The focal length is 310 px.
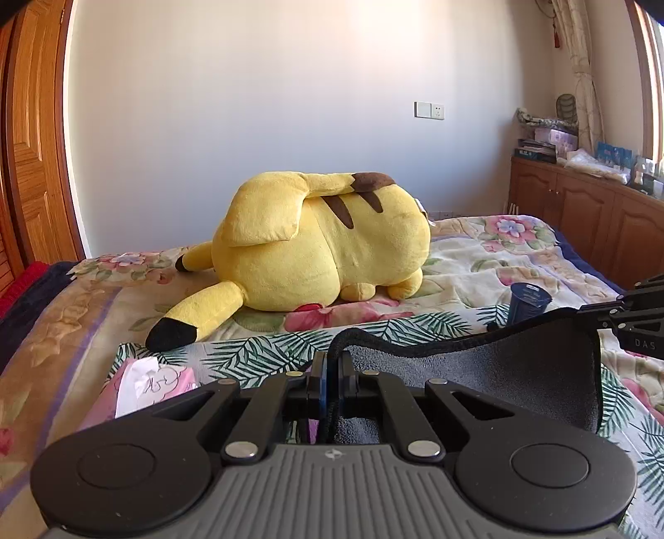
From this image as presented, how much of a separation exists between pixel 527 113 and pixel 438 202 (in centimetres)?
80.9

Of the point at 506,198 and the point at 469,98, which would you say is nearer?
the point at 469,98

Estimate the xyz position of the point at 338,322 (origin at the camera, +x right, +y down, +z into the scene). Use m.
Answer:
(0.004, 0.052, 0.466)

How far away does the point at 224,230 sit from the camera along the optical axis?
0.412 metres

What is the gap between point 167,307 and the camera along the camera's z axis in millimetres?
491

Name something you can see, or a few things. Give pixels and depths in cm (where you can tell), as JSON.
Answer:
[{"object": "big yellow plush", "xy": [315, 248], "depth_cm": 47.2}, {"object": "pink tissue pack", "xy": [145, 385], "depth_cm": 22.5}, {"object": "towel", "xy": [498, 377]}]

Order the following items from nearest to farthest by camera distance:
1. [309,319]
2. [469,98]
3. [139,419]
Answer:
[139,419], [309,319], [469,98]

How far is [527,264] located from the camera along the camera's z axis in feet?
2.128

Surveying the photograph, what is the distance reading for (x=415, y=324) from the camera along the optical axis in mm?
426

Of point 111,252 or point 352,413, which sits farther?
point 111,252

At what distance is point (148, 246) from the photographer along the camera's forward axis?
4.535 feet

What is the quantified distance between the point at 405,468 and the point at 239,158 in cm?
146.3

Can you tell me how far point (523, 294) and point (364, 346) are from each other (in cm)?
32.0

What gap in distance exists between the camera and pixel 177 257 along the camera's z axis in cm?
66.9

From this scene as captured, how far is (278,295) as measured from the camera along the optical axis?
46.0 cm

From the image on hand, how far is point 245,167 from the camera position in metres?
1.312

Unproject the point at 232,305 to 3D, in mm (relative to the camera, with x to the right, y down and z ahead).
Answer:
(-151, 25, 433)

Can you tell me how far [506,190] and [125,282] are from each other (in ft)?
6.135
